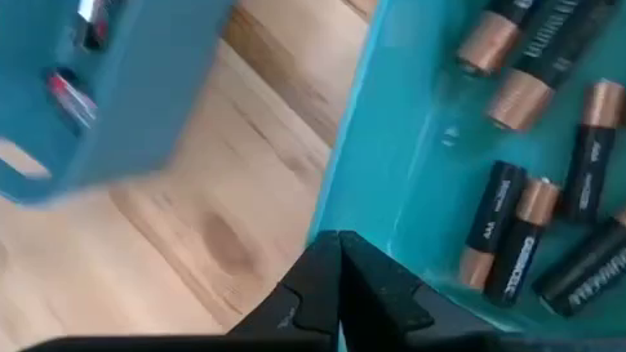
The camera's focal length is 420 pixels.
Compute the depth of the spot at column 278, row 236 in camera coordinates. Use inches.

7 inches.

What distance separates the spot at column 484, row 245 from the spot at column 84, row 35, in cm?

20 centimetres.

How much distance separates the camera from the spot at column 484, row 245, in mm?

134 millimetres.

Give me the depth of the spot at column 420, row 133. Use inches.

6 inches.

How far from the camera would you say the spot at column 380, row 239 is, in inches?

6 inches.

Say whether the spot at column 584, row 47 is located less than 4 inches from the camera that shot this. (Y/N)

N.

